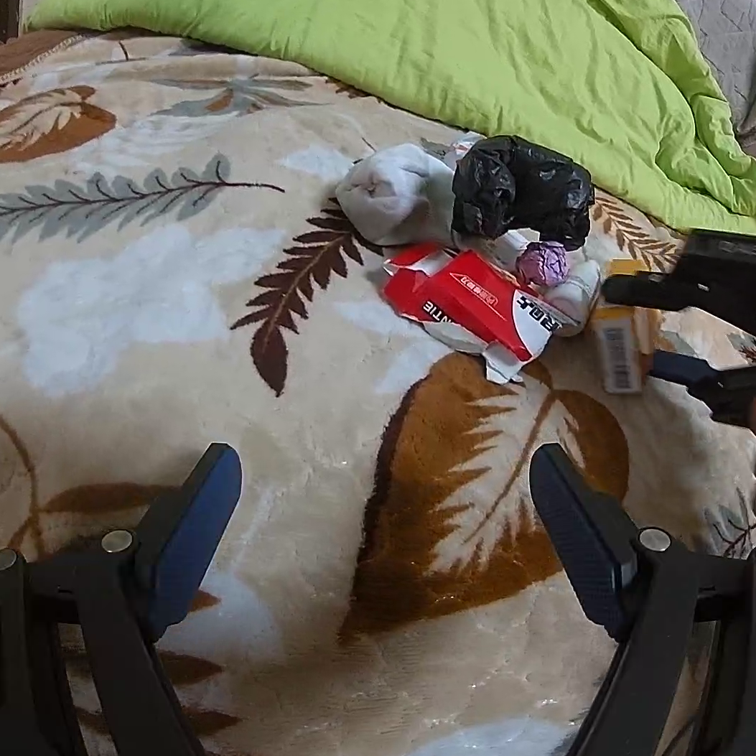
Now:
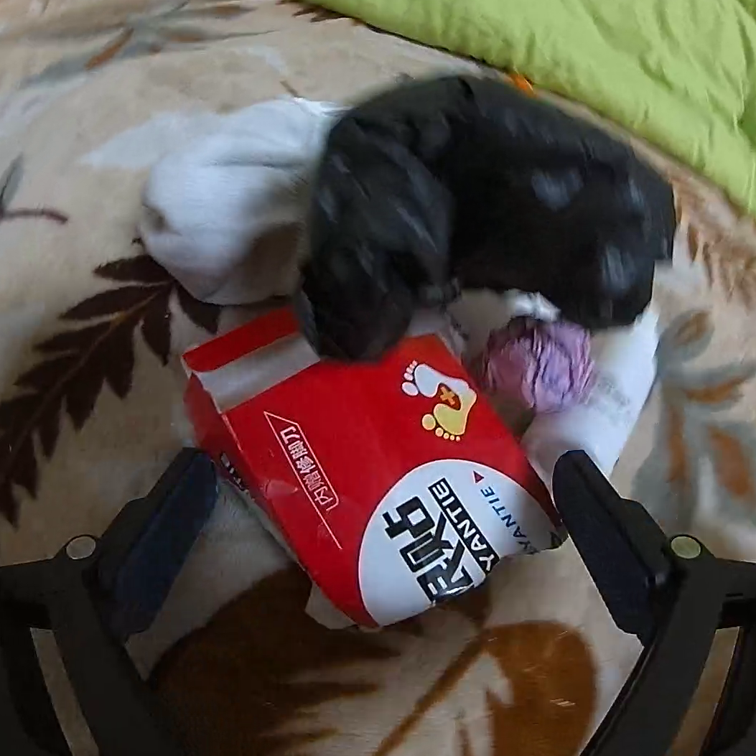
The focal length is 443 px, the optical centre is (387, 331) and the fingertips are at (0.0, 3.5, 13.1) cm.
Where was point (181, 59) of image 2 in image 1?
[307, 114]
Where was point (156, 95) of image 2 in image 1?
[307, 134]
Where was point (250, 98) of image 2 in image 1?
[353, 146]
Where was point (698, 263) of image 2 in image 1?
[624, 250]
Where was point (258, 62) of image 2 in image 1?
[348, 123]
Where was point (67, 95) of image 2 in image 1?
[236, 123]
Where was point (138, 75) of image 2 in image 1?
[291, 120]
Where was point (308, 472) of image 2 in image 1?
[479, 292]
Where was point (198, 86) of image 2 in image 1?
[326, 133]
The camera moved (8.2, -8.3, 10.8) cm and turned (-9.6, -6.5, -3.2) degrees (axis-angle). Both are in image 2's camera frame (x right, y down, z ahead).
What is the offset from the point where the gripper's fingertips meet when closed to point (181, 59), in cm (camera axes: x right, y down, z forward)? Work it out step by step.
In image 1: (307, 114)
Lens distortion: too large to triangulate
Depth by eye ≈ 16.3 cm
Right of the camera ≈ -9.7 cm
Down from the camera ≈ -12.8 cm
Offset = (right, down, depth) − fingertips = (-9.7, -12.8, 16.3) − (0.0, 3.5, 13.1) = (-9.7, -16.3, 3.2) cm
Would the fingertips close on that exact spot? no
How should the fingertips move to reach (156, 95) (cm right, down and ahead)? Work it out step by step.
In image 1: (307, 134)
Lens distortion: too large to triangulate
Depth by eye ≈ 14.8 cm
Right of the camera ≈ -9.7 cm
Down from the camera ≈ -9.9 cm
Offset = (right, down, depth) − fingertips = (-9.7, -9.9, 14.8) − (0.0, 3.5, 13.1) = (-9.7, -13.4, 1.7) cm
Would the fingertips close on that exact spot? no
